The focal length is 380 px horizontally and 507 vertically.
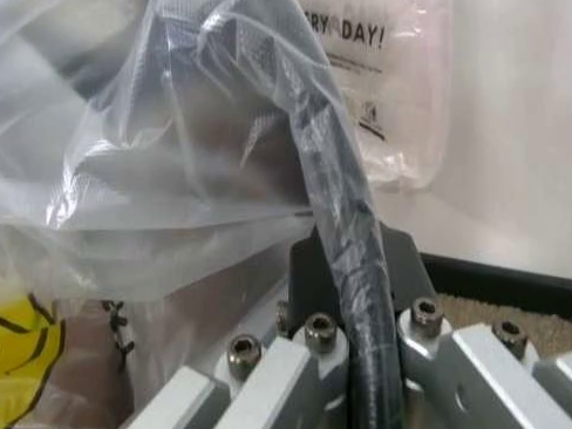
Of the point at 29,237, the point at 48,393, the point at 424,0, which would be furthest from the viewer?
the point at 424,0

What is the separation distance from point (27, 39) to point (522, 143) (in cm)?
41.8

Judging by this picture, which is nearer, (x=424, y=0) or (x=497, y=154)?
(x=424, y=0)

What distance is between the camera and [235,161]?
0.120 m

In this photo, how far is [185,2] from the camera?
10.3 cm

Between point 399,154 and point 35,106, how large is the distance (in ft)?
1.005

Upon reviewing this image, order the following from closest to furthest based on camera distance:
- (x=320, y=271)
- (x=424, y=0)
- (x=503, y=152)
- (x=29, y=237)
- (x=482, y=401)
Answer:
1. (x=482, y=401)
2. (x=320, y=271)
3. (x=29, y=237)
4. (x=424, y=0)
5. (x=503, y=152)

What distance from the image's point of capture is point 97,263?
133 mm

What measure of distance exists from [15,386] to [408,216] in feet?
1.433

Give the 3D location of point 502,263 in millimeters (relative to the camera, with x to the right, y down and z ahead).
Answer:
(270, 46, 464)

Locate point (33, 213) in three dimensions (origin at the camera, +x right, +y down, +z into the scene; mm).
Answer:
(-82, 0, 126)

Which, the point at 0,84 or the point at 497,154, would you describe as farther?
the point at 497,154

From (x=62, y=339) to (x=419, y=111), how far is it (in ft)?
0.954

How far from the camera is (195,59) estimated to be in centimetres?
10.6

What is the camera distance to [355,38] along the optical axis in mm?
357

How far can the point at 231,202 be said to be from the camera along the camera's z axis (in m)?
0.125

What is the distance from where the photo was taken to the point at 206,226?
127mm

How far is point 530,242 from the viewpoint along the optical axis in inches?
17.11

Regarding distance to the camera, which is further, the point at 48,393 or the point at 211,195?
the point at 48,393

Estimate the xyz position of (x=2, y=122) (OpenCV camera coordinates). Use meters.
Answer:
(-0.091, -0.022, 0.126)

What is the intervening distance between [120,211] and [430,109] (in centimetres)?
27.3

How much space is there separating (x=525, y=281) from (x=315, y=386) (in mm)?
482

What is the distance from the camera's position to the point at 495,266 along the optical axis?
47.3cm
